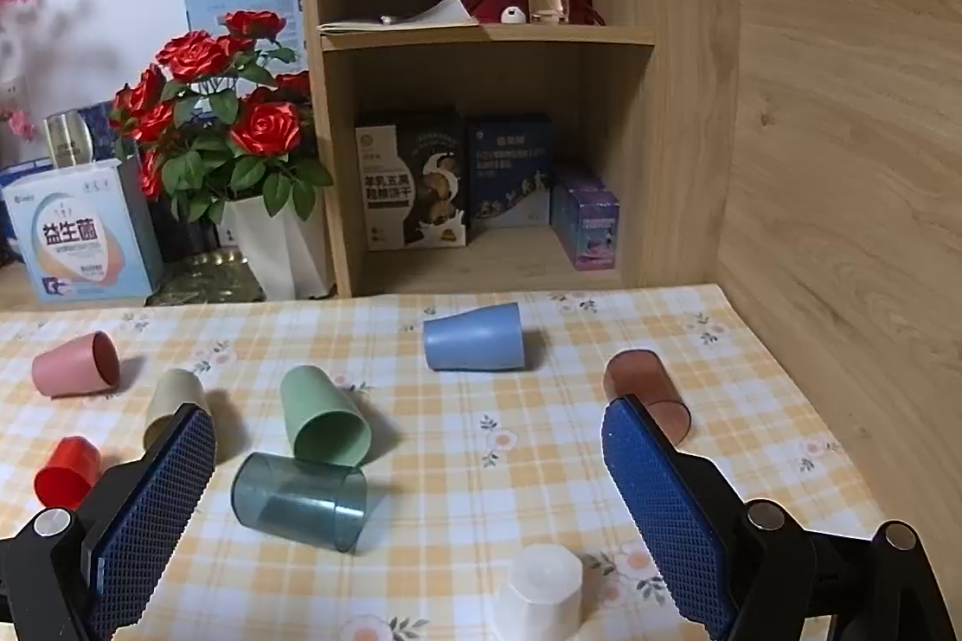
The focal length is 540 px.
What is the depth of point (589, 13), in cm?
69.2
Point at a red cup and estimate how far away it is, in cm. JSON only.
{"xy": [83, 365], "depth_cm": 53.6}
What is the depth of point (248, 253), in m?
0.74
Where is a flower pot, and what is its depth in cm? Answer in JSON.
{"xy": [285, 252], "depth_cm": 72.6}
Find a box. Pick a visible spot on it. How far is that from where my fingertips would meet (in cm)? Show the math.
Where the fingertips would meet: at (408, 417), depth ≈ 12.9 cm
Box: at (410, 154), depth ≈ 85.5 cm
Forward = object depth - fingertip depth = 85.5 - 12.9 = 72.6 cm
Right of the fingertips ≈ 0.9 cm
Down from the fingertips ≈ -22.4 cm
Straight-line distance = sqrt(forward^2 + right^2 + down^2) = sqrt(72.6^2 + 0.9^2 + (-22.4)^2) = 76.0 cm
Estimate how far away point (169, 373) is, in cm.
51.9
